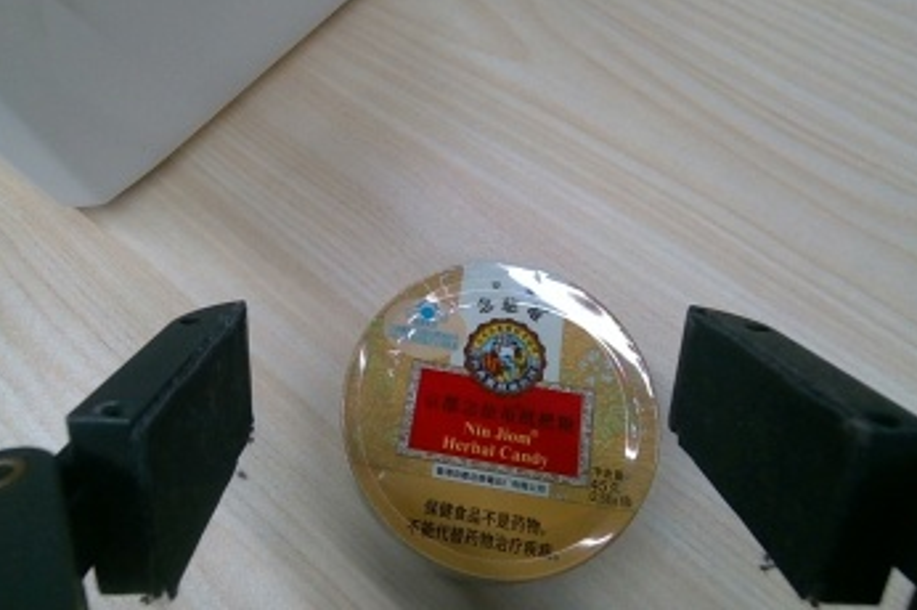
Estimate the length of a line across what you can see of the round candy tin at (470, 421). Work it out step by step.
Physical size ~ 6.7 cm
Edges: (345, 421), (655, 421)
Size in the image = 655 - 345 = 310 px
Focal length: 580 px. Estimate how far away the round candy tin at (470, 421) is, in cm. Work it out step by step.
Depth = focal length * physical size / size in the image = 580 * 6.7 / 310 = 12.5 cm
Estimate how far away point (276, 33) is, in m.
0.18
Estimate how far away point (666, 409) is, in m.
0.15
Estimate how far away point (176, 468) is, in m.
0.07
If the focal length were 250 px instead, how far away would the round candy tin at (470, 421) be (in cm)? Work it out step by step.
Depth = focal length * physical size / size in the image = 250 * 6.7 / 310 = 5.4 cm
